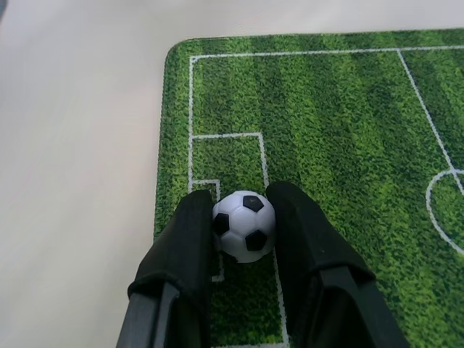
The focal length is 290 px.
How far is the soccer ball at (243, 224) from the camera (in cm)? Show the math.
Real size ≈ 2.1 cm
Edges: (243, 191), (243, 262)
Apparent size = 262 - 191 = 71 px
Distance = focal length · real size / apparent size = 290 · 2.1 / 71 = 8.6 cm
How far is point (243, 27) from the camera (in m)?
0.160
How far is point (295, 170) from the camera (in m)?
0.117
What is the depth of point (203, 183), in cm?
11.4
